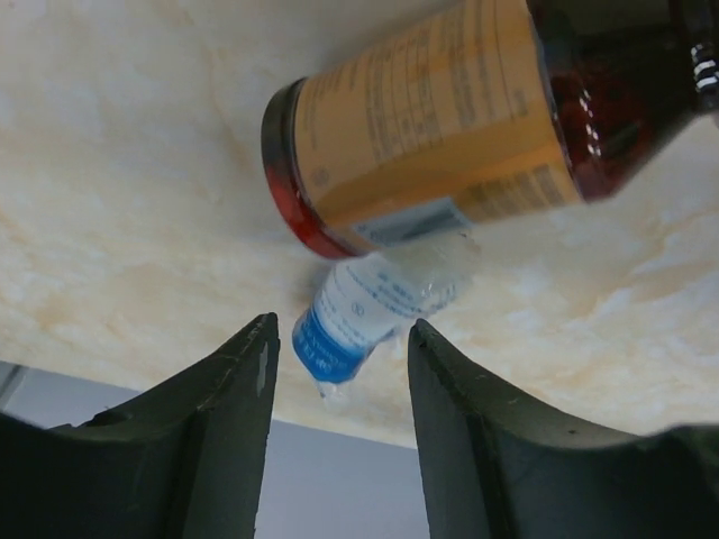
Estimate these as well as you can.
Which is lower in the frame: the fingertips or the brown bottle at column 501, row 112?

the fingertips

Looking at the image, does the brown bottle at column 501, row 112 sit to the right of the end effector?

yes

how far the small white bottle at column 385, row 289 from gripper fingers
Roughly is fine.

about 2 cm

